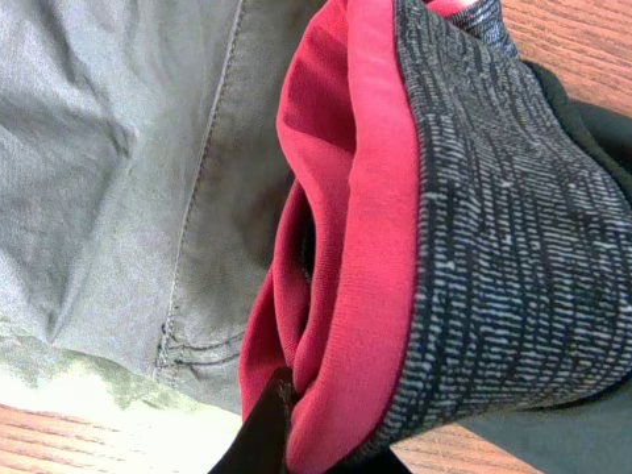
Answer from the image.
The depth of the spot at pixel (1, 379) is 0.17m.
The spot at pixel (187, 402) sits 0.18m from the camera.
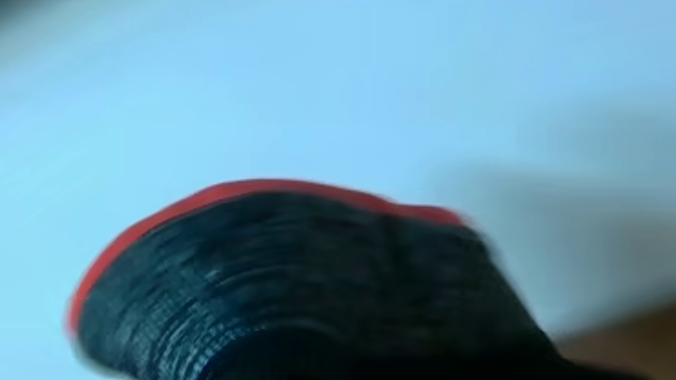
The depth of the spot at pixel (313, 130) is 0.35m.
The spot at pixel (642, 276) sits 0.44m from the camera.
